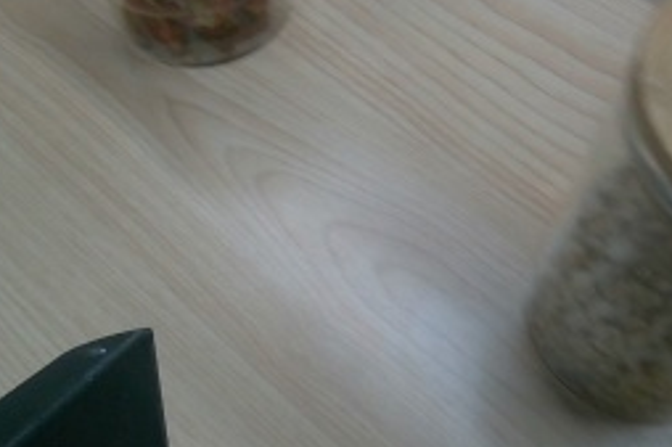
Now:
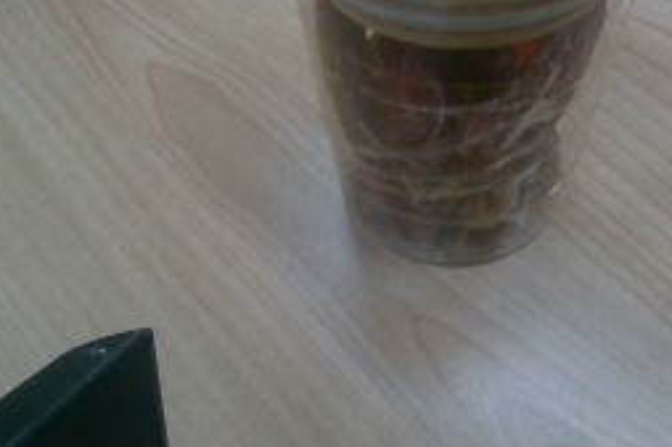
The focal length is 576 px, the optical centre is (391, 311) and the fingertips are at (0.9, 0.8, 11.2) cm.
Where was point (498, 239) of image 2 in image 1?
[234, 44]
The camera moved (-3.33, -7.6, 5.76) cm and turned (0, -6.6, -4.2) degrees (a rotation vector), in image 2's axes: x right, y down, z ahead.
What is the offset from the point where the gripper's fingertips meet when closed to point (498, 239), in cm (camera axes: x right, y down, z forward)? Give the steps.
Same point in image 1: (234, 44)
Lens distortion: small
Without the rotation = (234, 44) rotated by (0, 6.6, 4.2) degrees = (323, 42)
Disparity in y = 42 - 239 = -197 px
Pixels from centre = 42 - 311 = -269 px
Depth = (focal length × move down - pixels from centre × move ahead) / disparity = (576 × (-7.6) - (-269) × 5.76) / (-197) = (-4377.6 - (-1549.44)) / (-197) = -2828.16 / (-197) = 14.4 cm
Right of the camera = (x - centre x) × depth / focal length = (498 - 391) × 14.4 / 576 = 2.7 cm
Down from the camera = (y - centre y) × depth / focal length = (239 - 311) × 14.4 / 576 = -1.8 cm
Offset = (right, down, depth) - fingertips = (2.7, -1.8, 14.4) - (0.9, 0.8, 11.2) = (1.8, -2.6, 3.2) cm
Between the fingers? no
